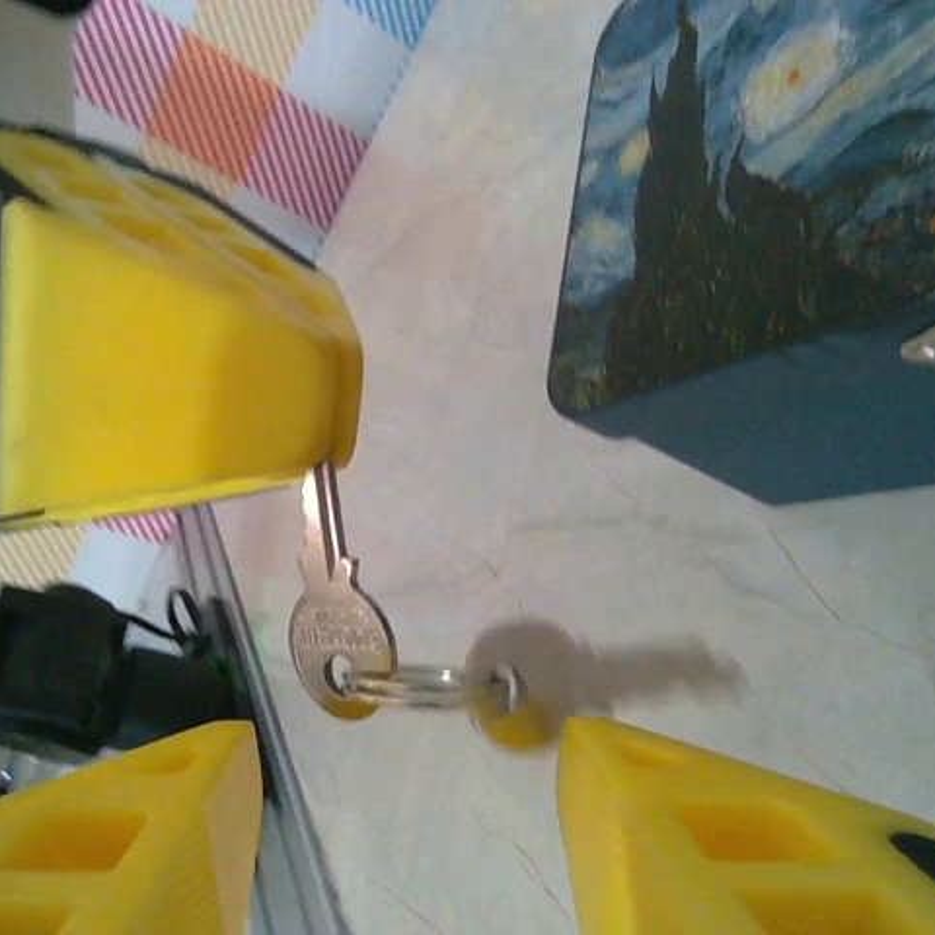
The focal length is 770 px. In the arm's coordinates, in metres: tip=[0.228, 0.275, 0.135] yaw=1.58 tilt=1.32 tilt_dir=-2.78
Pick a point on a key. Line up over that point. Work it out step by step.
Key: pixel (339, 632)
Where the gripper would land: (406, 758)
Error right in the picture ≈ 0.005 m, after correcting for the viewing angle (in raw pixels, the point is left of the landing spot)
Error up in the picture ≈ 0.011 m
Picture right, in the arm's axes = (cos(yaw), sin(yaw)) = (cos(1.58), sin(1.58)) = (-0.009, 1.000)
Picture up, in the arm's axes = (-sin(yaw), cos(yaw)) = (-1.000, -0.009)
Move = error right * picture right + error up * picture up = 0.005 * (-0.009, 1.000) + 0.011 * (-1.000, -0.009) = (-0.011, 0.005) m
New position = tip + move = (0.228, 0.275) + (-0.011, 0.005) = (0.217, 0.280) m
Length of the move = sqrt((-0.011)^2 + 0.005^2) = 0.012 m
Lined up to begin with (within 0.02 m)? 0.012 < 0.02, so yes
